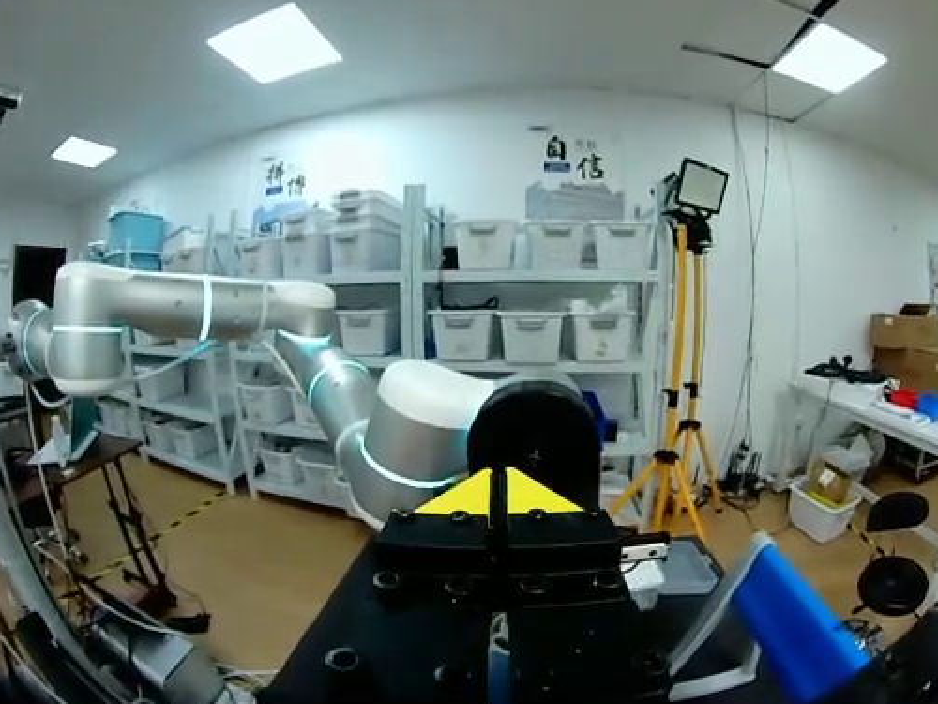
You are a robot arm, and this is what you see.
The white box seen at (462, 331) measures 0.26 m across.
